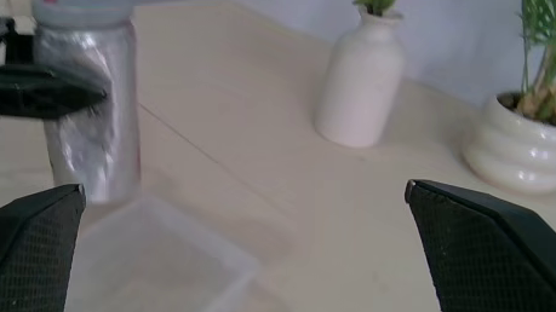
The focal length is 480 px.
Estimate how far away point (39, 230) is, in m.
0.08
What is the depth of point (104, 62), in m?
0.26
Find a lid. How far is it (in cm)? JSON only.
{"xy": [70, 9], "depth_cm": 24.5}
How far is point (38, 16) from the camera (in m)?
0.25
